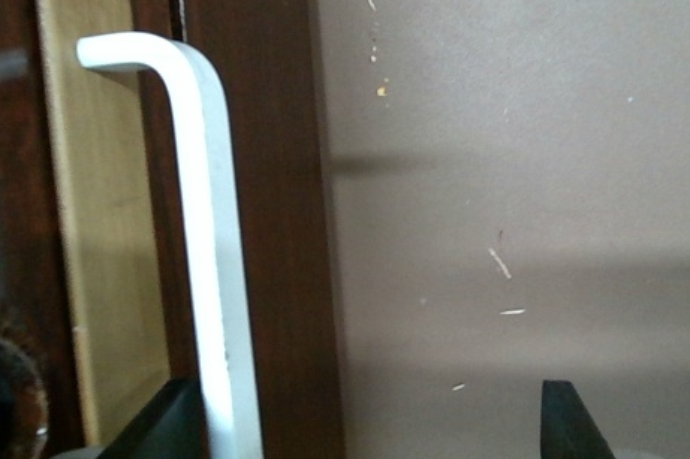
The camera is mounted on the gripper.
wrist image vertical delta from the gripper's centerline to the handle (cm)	8.3 up
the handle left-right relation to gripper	left
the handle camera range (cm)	13.3
